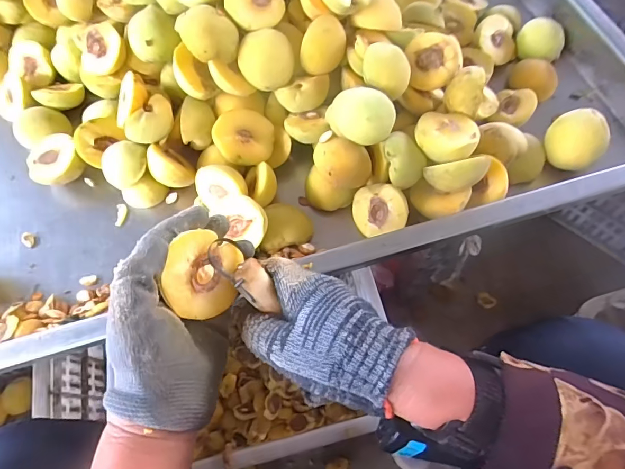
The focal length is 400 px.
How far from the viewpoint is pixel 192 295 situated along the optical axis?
0.275 meters

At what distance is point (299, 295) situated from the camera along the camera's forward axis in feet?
0.872

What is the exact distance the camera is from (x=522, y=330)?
37.0cm

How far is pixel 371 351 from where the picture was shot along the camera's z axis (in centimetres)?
24.4

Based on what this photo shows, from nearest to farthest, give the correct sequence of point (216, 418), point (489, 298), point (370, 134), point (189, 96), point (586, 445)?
point (586, 445) < point (370, 134) < point (189, 96) < point (216, 418) < point (489, 298)

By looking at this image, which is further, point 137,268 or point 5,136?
point 5,136

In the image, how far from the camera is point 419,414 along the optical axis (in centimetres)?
24.2

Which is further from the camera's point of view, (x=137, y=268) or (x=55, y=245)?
(x=55, y=245)

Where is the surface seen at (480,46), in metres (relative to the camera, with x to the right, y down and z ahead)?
(0.215, -0.239, 0.508)

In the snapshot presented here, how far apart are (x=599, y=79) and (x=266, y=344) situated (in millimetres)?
538

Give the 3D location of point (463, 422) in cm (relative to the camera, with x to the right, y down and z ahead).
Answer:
(9.1, 11.3, 23.9)

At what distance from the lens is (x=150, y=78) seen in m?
0.505

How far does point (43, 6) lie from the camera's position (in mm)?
511

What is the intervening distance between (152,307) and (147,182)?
0.240m

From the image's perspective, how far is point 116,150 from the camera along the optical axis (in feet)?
1.411

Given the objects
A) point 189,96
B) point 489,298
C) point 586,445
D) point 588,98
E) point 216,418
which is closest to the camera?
point 586,445

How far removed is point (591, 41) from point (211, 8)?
46.7 cm

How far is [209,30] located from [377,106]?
17.9 cm

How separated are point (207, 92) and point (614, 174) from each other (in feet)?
1.383

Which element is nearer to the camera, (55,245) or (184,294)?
(184,294)

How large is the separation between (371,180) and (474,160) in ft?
0.359

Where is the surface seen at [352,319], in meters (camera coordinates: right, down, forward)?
(0.026, 0.055, 0.255)

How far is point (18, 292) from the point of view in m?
0.429
